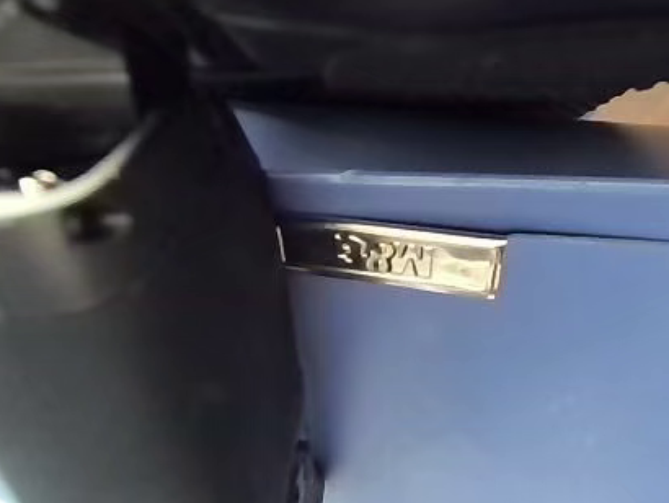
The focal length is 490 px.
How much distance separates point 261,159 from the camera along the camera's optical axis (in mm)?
73

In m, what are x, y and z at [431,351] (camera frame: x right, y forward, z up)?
(0.015, 0.073, -0.015)

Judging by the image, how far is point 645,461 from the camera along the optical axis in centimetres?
7.3

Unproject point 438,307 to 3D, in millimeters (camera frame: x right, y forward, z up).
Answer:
(15, 68, -8)

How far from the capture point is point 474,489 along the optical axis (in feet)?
0.281

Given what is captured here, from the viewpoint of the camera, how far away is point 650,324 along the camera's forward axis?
0.200 ft

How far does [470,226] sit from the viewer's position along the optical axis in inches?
2.45

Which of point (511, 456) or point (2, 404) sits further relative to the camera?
point (511, 456)

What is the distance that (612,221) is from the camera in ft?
0.185

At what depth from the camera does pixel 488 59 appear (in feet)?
0.193

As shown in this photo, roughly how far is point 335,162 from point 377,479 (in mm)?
59

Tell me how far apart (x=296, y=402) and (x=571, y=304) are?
4.2cm

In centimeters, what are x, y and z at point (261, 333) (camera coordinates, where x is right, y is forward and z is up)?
(-0.9, 6.4, -1.0)

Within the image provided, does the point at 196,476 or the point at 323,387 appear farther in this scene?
the point at 323,387

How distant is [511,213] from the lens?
60mm

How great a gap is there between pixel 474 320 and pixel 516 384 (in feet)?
0.044

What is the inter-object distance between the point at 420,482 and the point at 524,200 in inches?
2.22

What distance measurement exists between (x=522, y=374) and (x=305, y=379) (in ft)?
0.114

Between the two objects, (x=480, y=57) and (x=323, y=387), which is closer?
(x=480, y=57)

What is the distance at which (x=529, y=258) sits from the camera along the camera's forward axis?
0.200 ft
